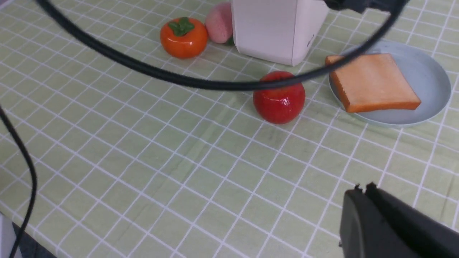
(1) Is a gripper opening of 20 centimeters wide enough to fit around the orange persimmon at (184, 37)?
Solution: yes
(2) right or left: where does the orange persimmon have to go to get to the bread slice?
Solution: right
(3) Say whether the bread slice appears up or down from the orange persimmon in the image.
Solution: down
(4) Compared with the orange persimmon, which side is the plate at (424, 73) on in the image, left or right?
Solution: right
